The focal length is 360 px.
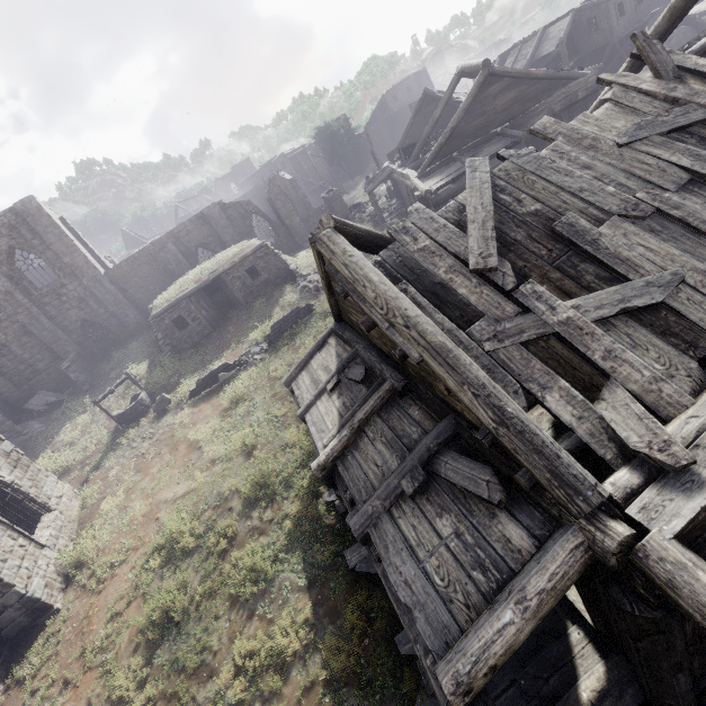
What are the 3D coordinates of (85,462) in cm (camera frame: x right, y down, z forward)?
(-1350, 551, 1811)

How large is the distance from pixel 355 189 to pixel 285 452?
5552 centimetres

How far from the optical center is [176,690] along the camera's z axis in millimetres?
7777

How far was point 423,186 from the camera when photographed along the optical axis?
55.3 feet

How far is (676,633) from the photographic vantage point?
11.7 feet

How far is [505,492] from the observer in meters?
4.22

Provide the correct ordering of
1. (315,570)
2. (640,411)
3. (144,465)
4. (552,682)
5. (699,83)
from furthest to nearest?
(144,465) → (315,570) → (699,83) → (552,682) → (640,411)

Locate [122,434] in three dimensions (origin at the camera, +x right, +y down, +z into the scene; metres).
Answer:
(-11.89, 4.18, 18.53)

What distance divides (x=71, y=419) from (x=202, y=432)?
12.2m

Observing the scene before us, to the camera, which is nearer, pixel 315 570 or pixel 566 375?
pixel 566 375

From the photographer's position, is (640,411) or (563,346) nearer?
(640,411)

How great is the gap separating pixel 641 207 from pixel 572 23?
3534 cm

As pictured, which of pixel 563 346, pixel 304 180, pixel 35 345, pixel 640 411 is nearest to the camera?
pixel 640 411

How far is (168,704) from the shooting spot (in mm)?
7608

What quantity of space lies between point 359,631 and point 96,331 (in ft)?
127

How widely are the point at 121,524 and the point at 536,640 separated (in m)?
14.0

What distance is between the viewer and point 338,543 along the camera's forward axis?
9.06 meters

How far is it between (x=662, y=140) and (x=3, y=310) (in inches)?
1346

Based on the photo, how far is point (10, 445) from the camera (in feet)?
47.0

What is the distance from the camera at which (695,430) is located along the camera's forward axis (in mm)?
3691

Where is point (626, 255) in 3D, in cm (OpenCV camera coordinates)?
(361, -129, 476)

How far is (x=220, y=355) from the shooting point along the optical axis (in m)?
20.4
